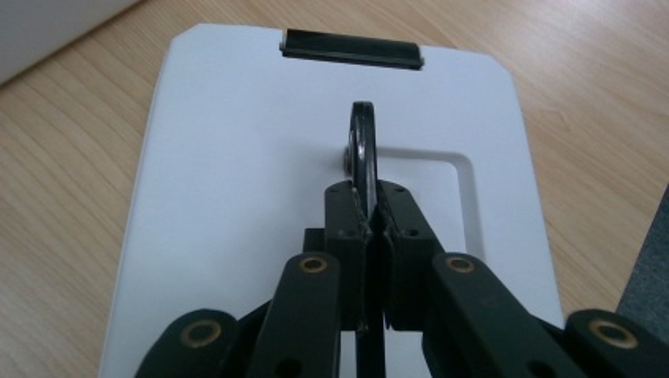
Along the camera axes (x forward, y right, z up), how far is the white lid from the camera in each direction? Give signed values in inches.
[5.9, -1.6, 0.5]
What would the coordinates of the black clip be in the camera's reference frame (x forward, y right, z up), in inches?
[6.5, 0.4, 2.7]
